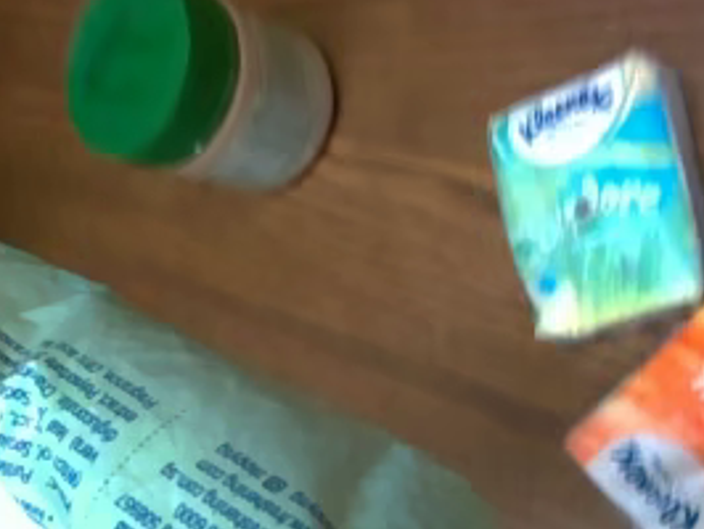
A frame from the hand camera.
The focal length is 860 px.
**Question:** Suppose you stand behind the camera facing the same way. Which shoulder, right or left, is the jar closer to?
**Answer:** left

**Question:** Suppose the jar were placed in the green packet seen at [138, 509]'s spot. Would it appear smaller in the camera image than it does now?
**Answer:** no

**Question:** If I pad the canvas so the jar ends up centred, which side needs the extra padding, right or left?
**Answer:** left

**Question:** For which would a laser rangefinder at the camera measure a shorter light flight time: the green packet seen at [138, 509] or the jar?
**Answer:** the green packet

